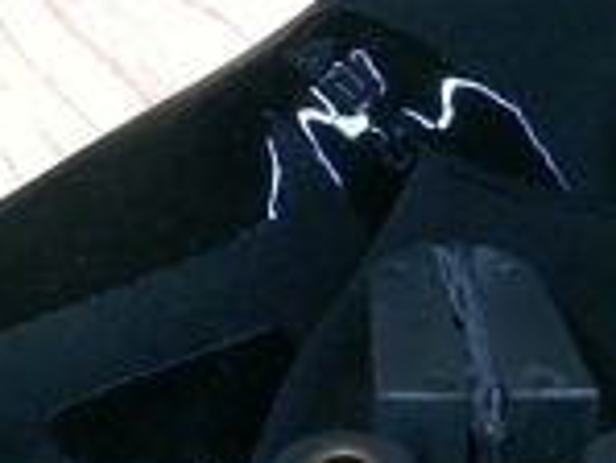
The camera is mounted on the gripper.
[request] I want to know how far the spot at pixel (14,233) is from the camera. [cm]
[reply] 10.6
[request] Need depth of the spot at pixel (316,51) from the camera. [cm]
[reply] 11.3
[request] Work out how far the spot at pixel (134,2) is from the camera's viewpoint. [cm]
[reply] 14.9
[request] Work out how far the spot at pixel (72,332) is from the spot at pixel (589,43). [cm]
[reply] 7.0
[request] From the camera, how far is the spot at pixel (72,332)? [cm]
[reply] 10.0
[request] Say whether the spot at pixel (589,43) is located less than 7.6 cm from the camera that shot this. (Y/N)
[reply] N.
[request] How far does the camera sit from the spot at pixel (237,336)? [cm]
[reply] 9.8
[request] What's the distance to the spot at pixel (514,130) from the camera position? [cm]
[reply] 10.4
